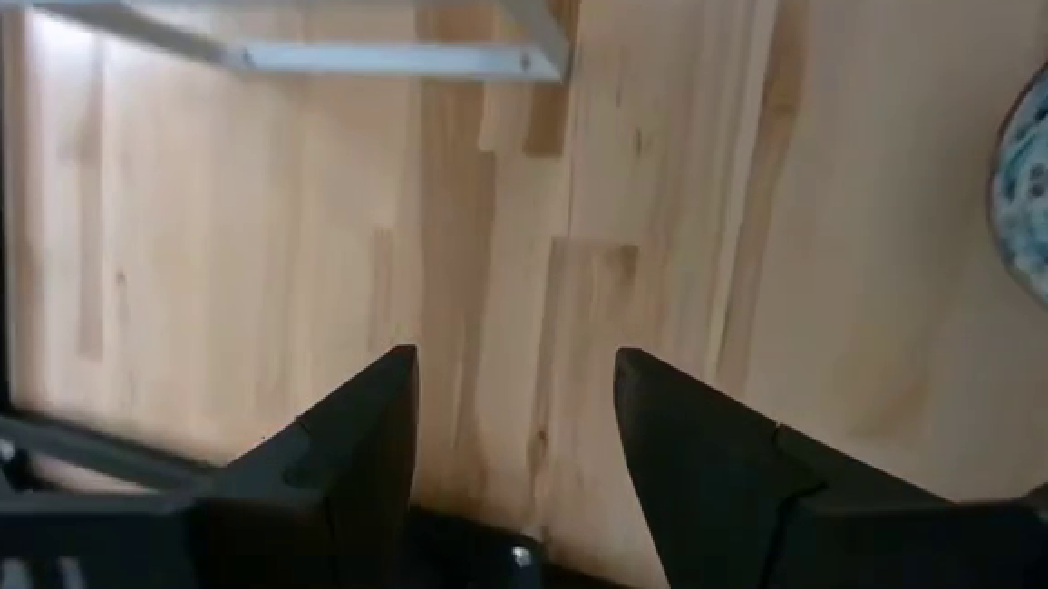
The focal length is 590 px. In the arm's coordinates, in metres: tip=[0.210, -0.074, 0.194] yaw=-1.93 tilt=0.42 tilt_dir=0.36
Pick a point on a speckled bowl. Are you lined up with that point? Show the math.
Speckled bowl: at (1018, 196)
Spot straight below the gripper: (605, 301)
Gap right in the image ≈ 0.153 m
Gap up in the image ≈ 0.046 m
Image right, in the arm's axes = (cos(yaw), sin(yaw)) = (cos(-1.93), sin(-1.93)) = (-0.352, -0.936)
Image up, in the arm's axes = (-sin(yaw), cos(yaw)) = (0.936, -0.352)
Move = gap right * image right + gap up * image up = 0.153 * (-0.352, -0.936) + 0.046 * (0.936, -0.352) = (-0.011, -0.159) m
New position = tip + move = (0.210, -0.074) + (-0.011, -0.159) = (0.199, -0.233) m
Length of the move = sqrt((-0.011)^2 + (-0.159)^2) = 0.159 m
Lined up (within 0.02 m)? 0.159 >= 0.02, so no
